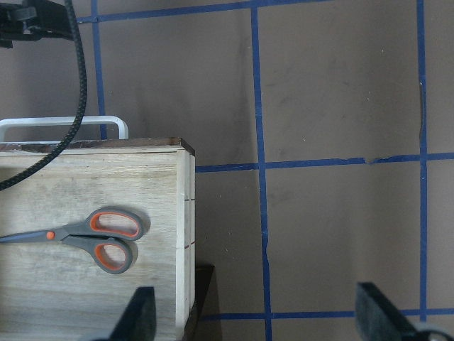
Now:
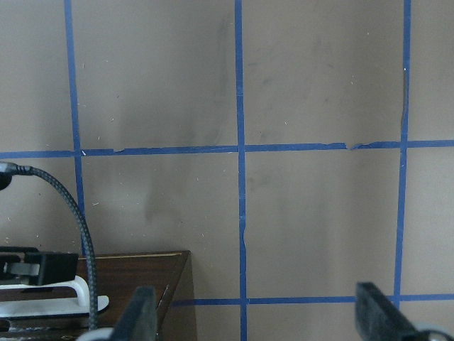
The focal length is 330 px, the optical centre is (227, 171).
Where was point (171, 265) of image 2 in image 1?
[197, 280]
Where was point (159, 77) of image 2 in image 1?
[181, 100]
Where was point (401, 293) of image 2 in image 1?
[428, 307]
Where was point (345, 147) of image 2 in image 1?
[363, 161]
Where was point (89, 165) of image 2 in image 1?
hidden
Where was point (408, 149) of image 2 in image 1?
[428, 162]
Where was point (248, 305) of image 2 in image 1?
[273, 320]
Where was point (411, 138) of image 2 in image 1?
[431, 151]
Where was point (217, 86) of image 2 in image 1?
[237, 107]
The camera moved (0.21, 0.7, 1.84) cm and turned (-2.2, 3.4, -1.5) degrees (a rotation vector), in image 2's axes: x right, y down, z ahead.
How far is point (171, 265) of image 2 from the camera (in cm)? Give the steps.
Match in image 1: (197, 280)
Lens distortion: small
Without the rotation = (197, 280) rotated by (2.2, -3.4, 1.5) degrees = (175, 266)
Shift in x = 175 - 171 = 4 px, too small to triangulate
Estimated depth ≈ 46.3 cm
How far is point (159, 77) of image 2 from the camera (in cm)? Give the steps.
Match in image 1: (181, 100)
Lens distortion: small
Without the rotation = (181, 100) rotated by (2.2, -3.4, 1.5) degrees = (162, 84)
Shift in y = 84 - 77 = 7 px, too small to triangulate
Estimated depth ≈ 47.5 cm
